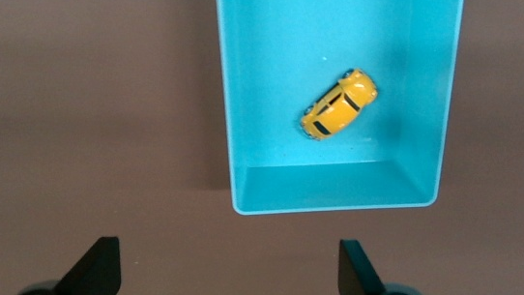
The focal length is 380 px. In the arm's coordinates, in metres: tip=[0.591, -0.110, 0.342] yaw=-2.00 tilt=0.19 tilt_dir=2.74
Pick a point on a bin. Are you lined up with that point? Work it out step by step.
Bin: at (226, 63)
Spot straight below the gripper: (245, 78)
Gap right in the image: about -0.016 m
Gap up in the image: about 0.038 m
Image right, in the arm's axes = (cos(yaw), sin(yaw)) = (cos(-2.00), sin(-2.00)) = (-0.416, -0.909)
Image up, in the arm's axes = (-sin(yaw), cos(yaw)) = (0.909, -0.416)
Move = gap right * image right + gap up * image up = -0.016 * (-0.416, -0.909) + 0.038 * (0.909, -0.416) = (0.041, -0.001) m
New position = tip + move = (0.591, -0.110) + (0.041, -0.001) = (0.632, -0.111) m
Length of the move = sqrt(0.041^2 + (-0.001)^2) = 0.041 m
Lined up (within 0.02 m)? 0.041 >= 0.02, so no
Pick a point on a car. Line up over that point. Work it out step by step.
Car: at (338, 103)
Spot straight below the gripper: (245, 78)
Gap right in the image: about 0.117 m
Gap up in the image: about -0.028 m
Image right, in the arm's axes = (cos(yaw), sin(yaw)) = (cos(-2.00), sin(-2.00)) = (-0.416, -0.909)
Image up, in the arm's axes = (-sin(yaw), cos(yaw)) = (0.909, -0.416)
Move = gap right * image right + gap up * image up = 0.117 * (-0.416, -0.909) + (-0.028) * (0.909, -0.416) = (-0.074, -0.095) m
New position = tip + move = (0.591, -0.110) + (-0.074, -0.095) = (0.517, -0.205) m
Length of the move = sqrt((-0.074)^2 + (-0.095)^2) = 0.120 m
Lined up before the move (within 0.02 m)? 0.120 >= 0.02, so no
